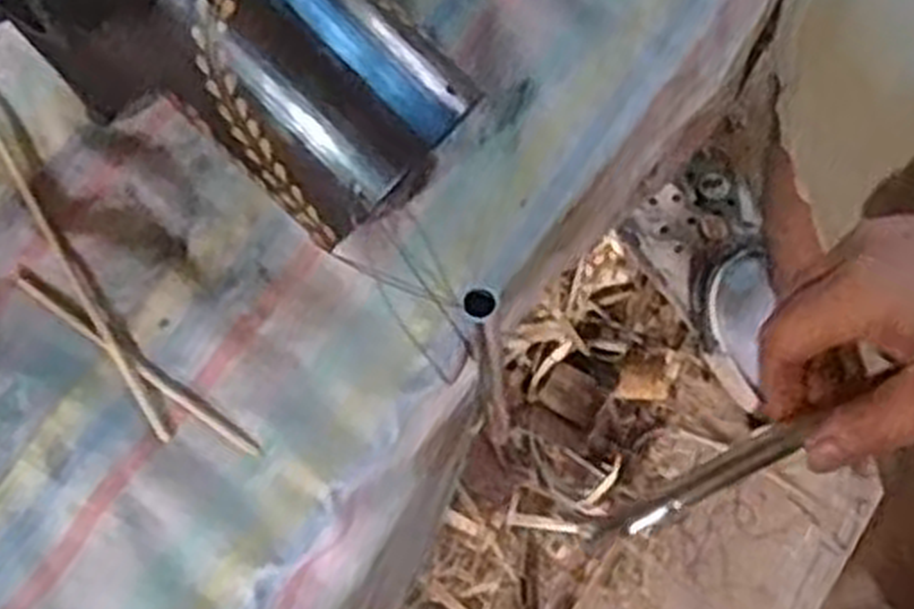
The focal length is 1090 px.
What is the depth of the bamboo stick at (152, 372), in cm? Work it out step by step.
Opposite edges: (15, 272), (260, 455)
Real span ≈ 11.1 cm
Apparent span = √((260 - 15)² + (455 - 272)²) = 306 px
Depth = focal length × real span / apparent span = 1090 × 11.1 / 306 = 39.5 cm
